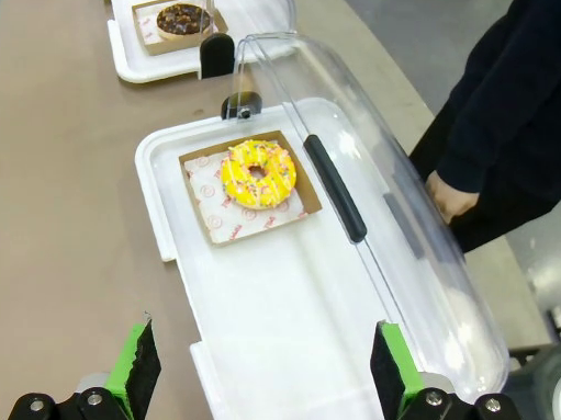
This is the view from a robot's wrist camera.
**Give me the depth of the spot at pixel x=486, y=345. (in metres)**
0.286 m

**How far away does the spot at pixel x=328, y=238 sit from the point where this was shot? (in metres)**
0.495 m

**Give me the range from the camera to the spot at pixel x=440, y=98. (in metres)**
2.042 m

**If I'm looking through this camera, how far away is the spot at pixel x=305, y=93? (in metres)**
0.371 m

**Looking at this photo, what's the depth of the spot at pixel x=322, y=229? (in metres)**
0.499 m

**How far does the camera sit from the spot at pixel x=111, y=195? (in metres)**
0.482 m

**For this image, determine the depth of the spot at pixel x=167, y=131. (in metres)**
0.507 m

